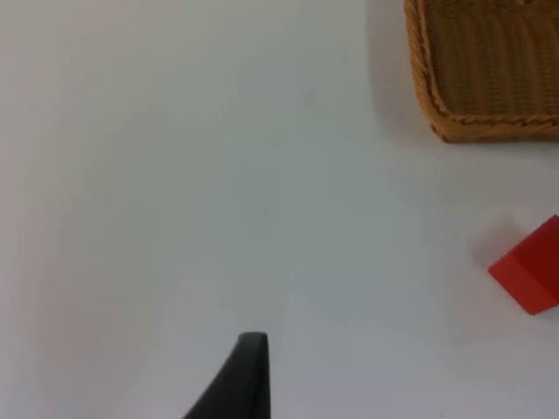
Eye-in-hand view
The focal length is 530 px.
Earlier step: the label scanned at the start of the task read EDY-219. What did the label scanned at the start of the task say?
EDY-219

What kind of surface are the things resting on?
They are resting on a plain, smooth, pale surface.

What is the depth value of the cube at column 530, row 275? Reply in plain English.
Around 365 millimeters.

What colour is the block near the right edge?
Bright red

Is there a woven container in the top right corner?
Yes, part of a woven container is visible in the top right corner.

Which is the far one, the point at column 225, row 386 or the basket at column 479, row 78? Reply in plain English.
The basket at column 479, row 78, I'd say.

